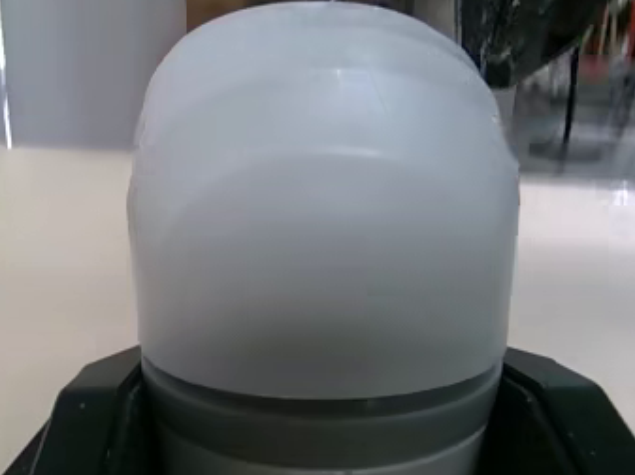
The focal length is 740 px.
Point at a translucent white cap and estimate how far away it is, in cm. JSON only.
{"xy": [325, 185], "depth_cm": 6.8}
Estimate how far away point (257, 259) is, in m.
0.07
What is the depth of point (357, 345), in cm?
7.0
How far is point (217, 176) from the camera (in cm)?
7.1
